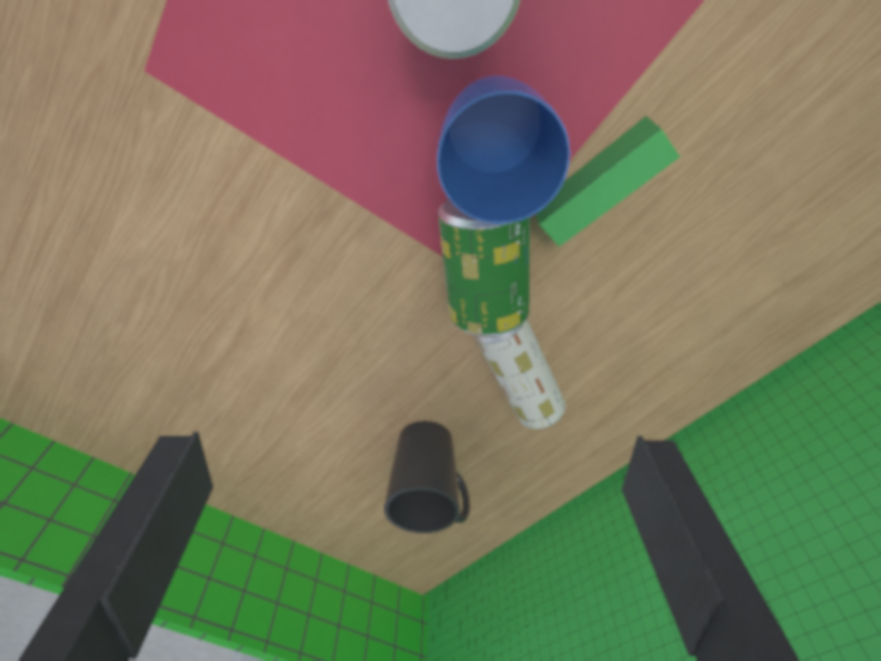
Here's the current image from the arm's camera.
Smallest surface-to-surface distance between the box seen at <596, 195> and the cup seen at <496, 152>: 1.3 inches
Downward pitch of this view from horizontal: 54 degrees
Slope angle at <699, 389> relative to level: 0 degrees
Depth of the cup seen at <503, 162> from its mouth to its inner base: 3.3 inches
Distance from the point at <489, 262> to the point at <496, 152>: 3.8 inches
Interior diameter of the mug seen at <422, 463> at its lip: 2.9 inches
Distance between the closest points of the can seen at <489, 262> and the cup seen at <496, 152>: 0.2 inches
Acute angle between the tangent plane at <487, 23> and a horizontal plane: 1 degree
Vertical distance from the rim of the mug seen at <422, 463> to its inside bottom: 3.7 inches
